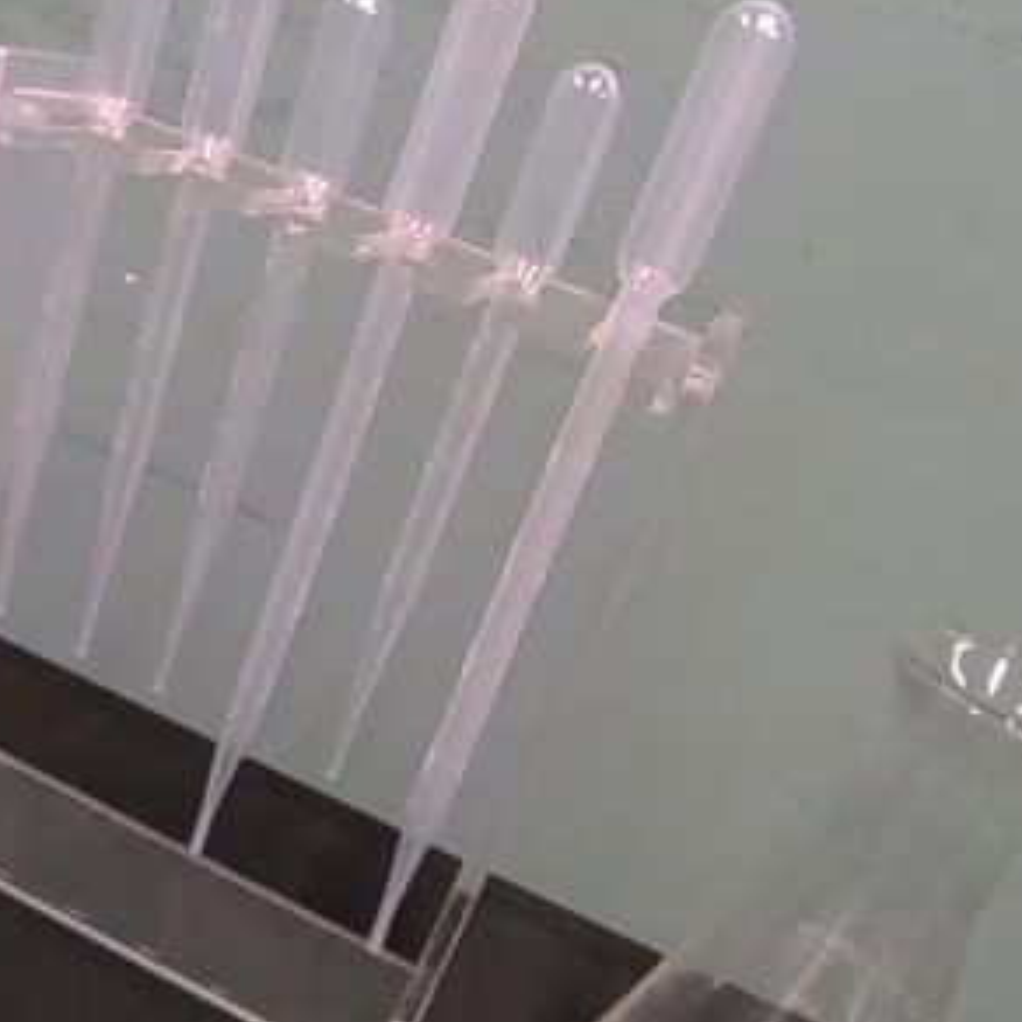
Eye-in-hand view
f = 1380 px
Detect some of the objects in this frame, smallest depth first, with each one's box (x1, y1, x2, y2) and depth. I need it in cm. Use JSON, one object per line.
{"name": "plastic transfer pipette", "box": [371, 0, 794, 948], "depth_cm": 24.2}
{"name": "plastic transfer pipette", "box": [329, 63, 620, 777], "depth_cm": 25.8}

